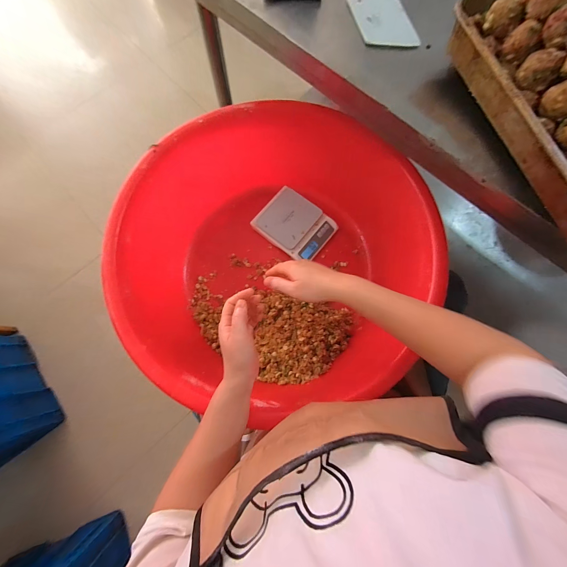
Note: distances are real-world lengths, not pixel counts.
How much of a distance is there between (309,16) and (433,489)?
2.146ft

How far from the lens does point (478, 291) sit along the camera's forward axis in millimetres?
943

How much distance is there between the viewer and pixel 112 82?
1318 mm

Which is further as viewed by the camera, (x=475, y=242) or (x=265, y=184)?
(x=475, y=242)

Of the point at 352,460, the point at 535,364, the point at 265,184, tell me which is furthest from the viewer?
the point at 265,184

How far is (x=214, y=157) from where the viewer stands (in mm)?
583

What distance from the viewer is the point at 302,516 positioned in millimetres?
191

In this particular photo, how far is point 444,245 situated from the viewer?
46.1 centimetres

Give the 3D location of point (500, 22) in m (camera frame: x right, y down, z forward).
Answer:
(0.277, -0.334, 0.318)

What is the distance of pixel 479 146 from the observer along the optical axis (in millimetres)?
362

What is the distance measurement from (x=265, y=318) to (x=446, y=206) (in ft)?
2.90

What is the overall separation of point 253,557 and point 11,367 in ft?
3.85

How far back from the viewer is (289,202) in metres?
0.65

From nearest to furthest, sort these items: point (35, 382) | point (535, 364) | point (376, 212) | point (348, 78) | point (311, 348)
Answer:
point (535, 364) < point (348, 78) < point (311, 348) < point (376, 212) < point (35, 382)

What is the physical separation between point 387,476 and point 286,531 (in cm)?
8.6

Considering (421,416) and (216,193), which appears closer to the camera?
(421,416)

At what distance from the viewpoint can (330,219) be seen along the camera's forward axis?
65.3 cm

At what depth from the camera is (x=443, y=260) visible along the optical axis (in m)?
0.46

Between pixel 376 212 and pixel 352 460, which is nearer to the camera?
pixel 352 460

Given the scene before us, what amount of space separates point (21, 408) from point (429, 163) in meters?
1.33

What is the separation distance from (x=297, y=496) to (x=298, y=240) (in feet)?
1.67

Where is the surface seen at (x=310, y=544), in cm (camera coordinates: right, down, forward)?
(1.9, 18.1, 17.2)

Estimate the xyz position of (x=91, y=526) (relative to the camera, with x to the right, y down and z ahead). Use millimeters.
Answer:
(-669, 848, 867)
